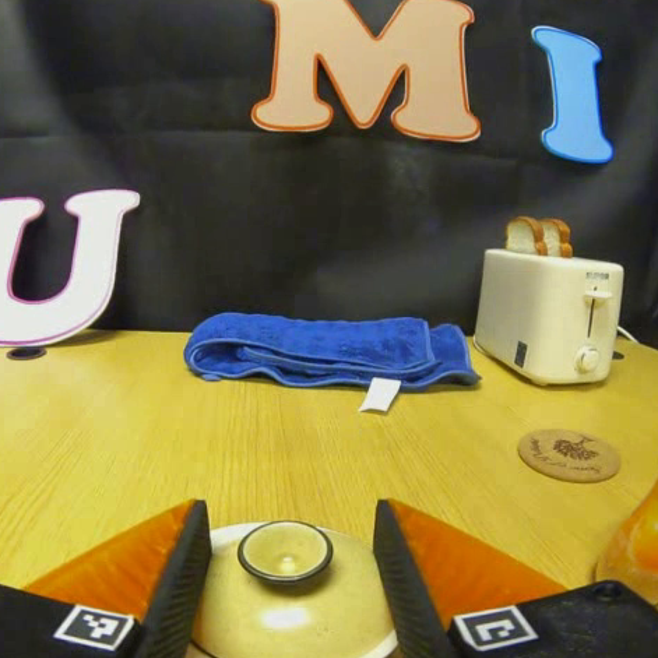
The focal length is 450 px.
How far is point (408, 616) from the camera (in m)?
0.08
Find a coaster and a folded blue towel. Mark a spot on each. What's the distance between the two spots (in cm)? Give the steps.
Coaster: at (569, 457), depth ≈ 27.5 cm
Folded blue towel: at (330, 349), depth ≈ 50.3 cm
Offset across the image ≈ 18.3 cm
Depth offset = 50.3 - 27.5 = 22.8 cm
Total distance = √(offset across the image² + depth offset²) = √(18.3² + 22.8²) = 29.2 cm
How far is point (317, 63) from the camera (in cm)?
56.5
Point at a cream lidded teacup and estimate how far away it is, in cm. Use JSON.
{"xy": [287, 619], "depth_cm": 9.1}
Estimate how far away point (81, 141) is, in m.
0.60
